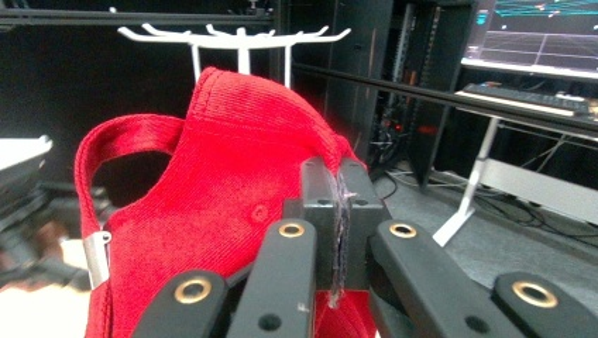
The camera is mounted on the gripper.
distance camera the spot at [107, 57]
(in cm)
111.7 cm
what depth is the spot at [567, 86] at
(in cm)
131.6 cm
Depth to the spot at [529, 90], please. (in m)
1.329 m
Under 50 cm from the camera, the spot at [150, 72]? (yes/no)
No
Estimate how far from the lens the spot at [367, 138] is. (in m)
1.794 m
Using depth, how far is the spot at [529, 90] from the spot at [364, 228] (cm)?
163.5 cm
